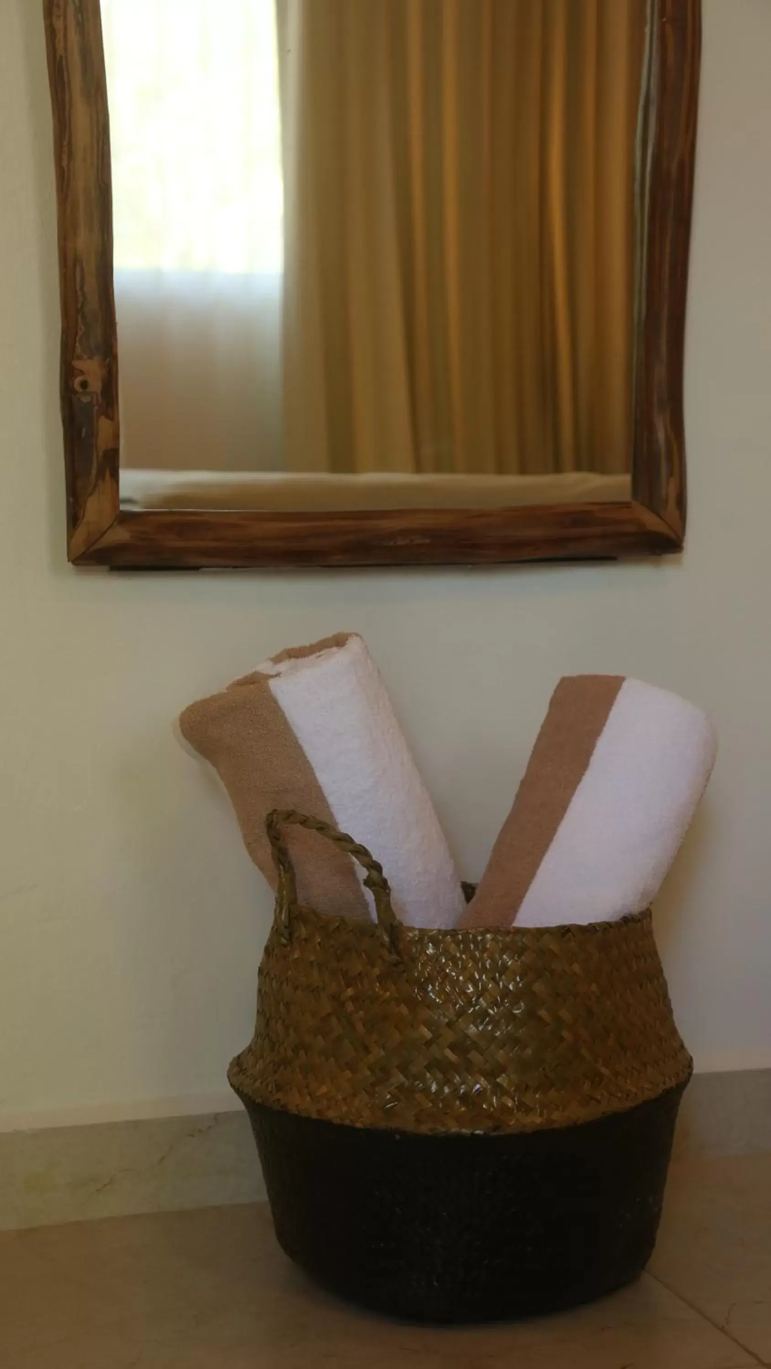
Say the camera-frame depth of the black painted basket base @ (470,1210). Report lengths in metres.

1.32 meters

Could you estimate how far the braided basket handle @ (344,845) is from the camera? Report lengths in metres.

1.34 meters

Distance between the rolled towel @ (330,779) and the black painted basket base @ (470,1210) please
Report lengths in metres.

0.31 meters

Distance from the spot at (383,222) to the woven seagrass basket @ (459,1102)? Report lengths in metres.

0.69 meters

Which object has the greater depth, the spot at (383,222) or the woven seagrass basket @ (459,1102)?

The spot at (383,222)

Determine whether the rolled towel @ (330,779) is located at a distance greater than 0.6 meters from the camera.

Yes

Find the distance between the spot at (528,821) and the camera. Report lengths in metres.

1.46 meters

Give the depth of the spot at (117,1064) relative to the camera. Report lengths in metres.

1.58 meters

